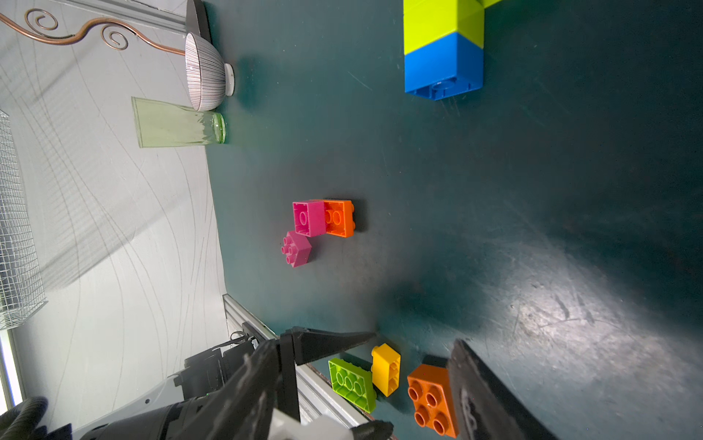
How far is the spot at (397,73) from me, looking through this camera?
approximately 18.6 centimeters

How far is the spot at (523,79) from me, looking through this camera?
approximately 12.8 centimeters

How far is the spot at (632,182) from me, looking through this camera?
approximately 10.4 centimeters

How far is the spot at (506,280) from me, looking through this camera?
approximately 14.5 centimeters

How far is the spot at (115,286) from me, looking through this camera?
approximately 59.6 centimeters

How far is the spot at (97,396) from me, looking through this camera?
approximately 58.3 centimeters

